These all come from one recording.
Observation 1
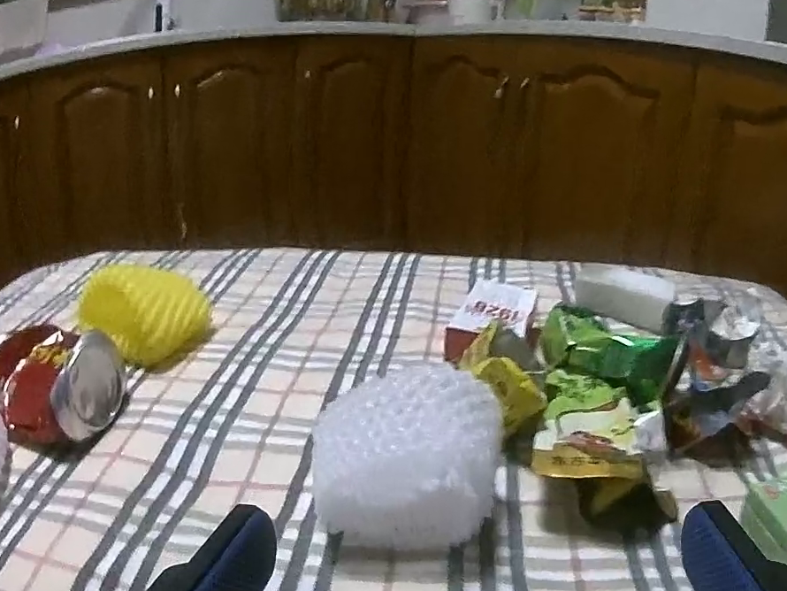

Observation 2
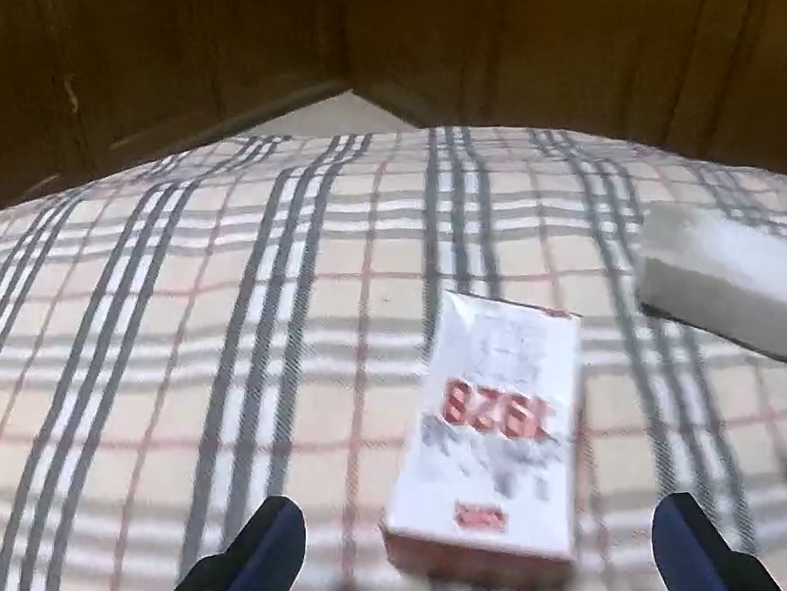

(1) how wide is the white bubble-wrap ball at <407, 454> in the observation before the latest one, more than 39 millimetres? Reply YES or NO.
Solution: YES
